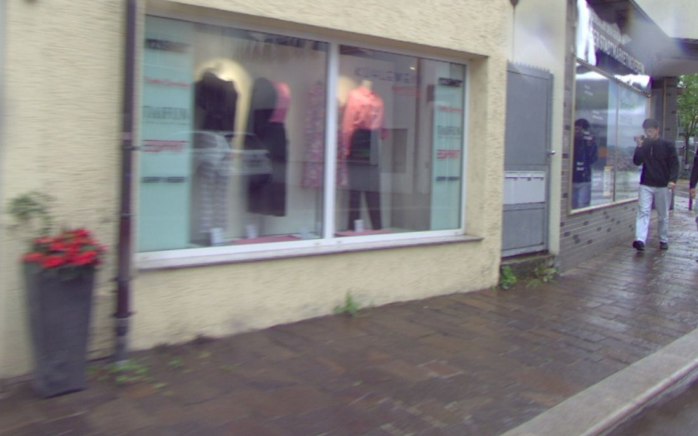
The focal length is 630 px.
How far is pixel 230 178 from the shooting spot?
5.63m

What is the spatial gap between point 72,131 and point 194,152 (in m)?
1.58

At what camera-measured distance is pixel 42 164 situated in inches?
148

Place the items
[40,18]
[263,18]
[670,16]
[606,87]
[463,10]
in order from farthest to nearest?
[670,16] > [606,87] > [463,10] > [263,18] > [40,18]

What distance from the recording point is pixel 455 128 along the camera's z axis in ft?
21.4

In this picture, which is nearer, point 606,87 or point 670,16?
point 606,87

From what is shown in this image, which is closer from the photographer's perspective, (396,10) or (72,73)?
(72,73)

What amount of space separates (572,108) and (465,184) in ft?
6.56

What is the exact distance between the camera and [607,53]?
8.90 m

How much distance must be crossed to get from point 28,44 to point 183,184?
4.78 feet

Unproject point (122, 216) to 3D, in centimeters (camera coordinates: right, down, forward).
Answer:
(-145, -1, 394)

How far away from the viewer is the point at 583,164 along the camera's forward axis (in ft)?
27.3

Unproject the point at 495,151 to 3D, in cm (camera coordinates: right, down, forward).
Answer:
(148, -66, 661)

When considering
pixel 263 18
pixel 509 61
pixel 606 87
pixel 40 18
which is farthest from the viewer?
pixel 606 87

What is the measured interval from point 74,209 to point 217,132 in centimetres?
157

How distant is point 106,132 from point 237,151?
5.82 ft

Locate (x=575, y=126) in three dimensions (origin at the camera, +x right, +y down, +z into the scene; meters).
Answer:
(2.68, -1.06, 7.75)

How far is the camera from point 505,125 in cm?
667

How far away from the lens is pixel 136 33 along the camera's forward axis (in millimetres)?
3851

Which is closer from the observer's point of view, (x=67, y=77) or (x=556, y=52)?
(x=67, y=77)

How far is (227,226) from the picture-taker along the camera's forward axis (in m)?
5.61

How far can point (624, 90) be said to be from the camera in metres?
10.1

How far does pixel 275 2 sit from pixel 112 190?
1876 mm
